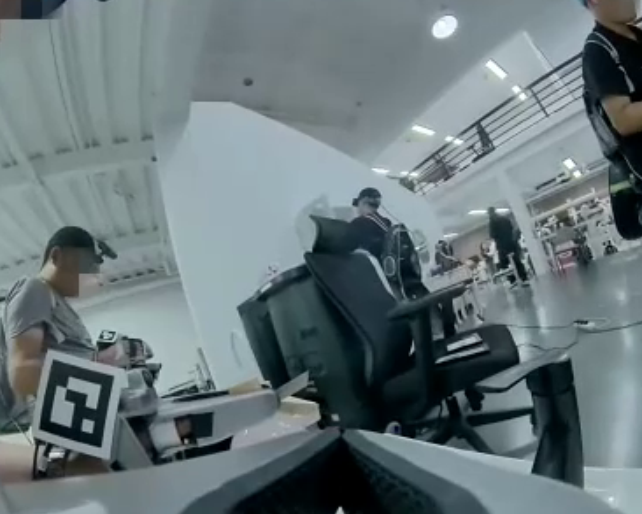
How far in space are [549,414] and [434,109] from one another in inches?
281.47

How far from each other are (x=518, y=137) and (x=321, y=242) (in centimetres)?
502.4

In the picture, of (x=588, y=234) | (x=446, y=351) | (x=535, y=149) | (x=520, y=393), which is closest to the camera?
(x=446, y=351)

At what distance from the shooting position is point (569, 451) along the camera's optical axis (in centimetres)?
11.7

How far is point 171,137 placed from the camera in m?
1.675

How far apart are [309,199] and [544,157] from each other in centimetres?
433.0

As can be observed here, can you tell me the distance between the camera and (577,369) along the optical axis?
992 millimetres

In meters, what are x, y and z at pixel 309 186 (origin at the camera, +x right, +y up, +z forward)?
(-0.135, 0.811, 3.081)

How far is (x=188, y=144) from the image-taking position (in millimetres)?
1709

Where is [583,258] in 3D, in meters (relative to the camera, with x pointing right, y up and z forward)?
(4.284, 0.152, 3.232)

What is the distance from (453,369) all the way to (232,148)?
291.6 centimetres

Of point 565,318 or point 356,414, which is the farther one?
point 565,318

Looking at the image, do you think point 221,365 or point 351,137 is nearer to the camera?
point 221,365

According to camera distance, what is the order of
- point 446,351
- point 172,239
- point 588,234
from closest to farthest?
point 446,351 → point 172,239 → point 588,234

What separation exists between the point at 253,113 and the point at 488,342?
3478 mm

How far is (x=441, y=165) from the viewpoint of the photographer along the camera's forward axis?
5834 mm

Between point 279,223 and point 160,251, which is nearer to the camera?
point 279,223

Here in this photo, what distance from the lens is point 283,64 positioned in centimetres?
446.8

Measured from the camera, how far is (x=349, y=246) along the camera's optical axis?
1.244 meters

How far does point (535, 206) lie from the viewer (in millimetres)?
4166

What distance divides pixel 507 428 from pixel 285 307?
121.0cm

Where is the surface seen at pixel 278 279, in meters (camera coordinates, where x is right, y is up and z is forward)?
(-0.216, -0.111, 1.327)

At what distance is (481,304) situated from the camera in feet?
11.755
